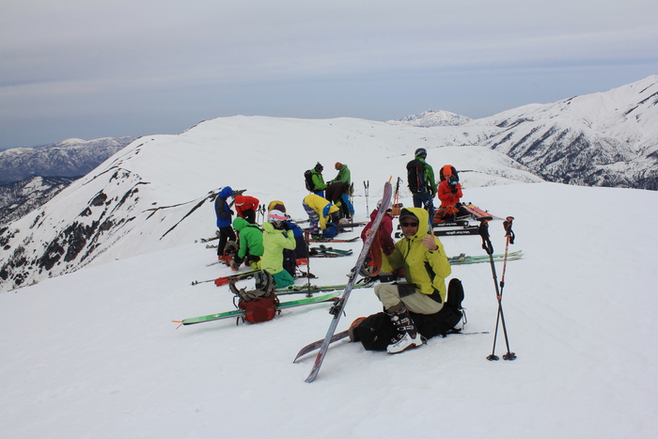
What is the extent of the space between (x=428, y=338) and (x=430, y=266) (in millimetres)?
1014

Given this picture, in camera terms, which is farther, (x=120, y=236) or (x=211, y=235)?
(x=120, y=236)

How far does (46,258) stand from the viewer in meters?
53.3

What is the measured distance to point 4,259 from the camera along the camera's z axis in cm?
6009

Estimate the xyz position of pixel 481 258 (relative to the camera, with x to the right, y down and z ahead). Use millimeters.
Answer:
(3549, 895, 9219)

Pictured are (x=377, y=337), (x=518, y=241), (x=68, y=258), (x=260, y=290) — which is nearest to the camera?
(x=377, y=337)

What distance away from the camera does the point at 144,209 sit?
4366cm

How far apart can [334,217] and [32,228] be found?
6799 centimetres

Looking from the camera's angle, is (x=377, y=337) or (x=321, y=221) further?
(x=321, y=221)

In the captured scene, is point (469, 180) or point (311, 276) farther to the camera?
point (469, 180)

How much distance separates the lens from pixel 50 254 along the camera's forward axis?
5328 centimetres

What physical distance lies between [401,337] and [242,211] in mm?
6526

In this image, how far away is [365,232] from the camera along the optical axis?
7988 millimetres

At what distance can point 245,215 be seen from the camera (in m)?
10.5

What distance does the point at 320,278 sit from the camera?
9.31 meters

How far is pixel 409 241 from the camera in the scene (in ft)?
17.4

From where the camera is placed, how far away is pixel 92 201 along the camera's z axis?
5725 cm

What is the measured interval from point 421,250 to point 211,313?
466 cm

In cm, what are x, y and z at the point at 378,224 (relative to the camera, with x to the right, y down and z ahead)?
(66, 6, 534)

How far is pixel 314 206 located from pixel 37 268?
5583 centimetres

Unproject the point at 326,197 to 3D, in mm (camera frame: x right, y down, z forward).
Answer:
(-85, -783, 14375)

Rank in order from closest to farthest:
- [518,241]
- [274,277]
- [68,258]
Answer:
[274,277] → [518,241] → [68,258]

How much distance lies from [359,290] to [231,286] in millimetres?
2504
